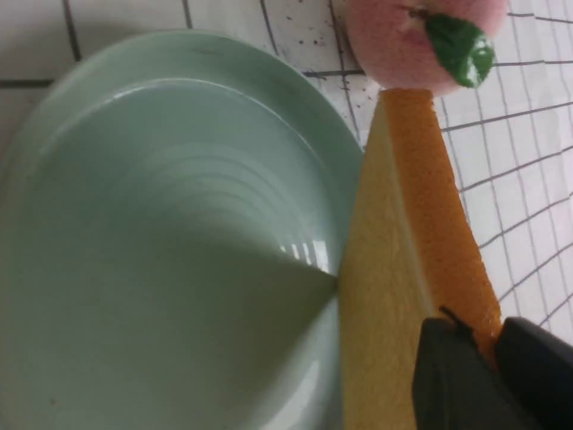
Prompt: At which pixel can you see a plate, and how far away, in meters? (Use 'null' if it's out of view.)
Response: (148, 239), 0.183 m

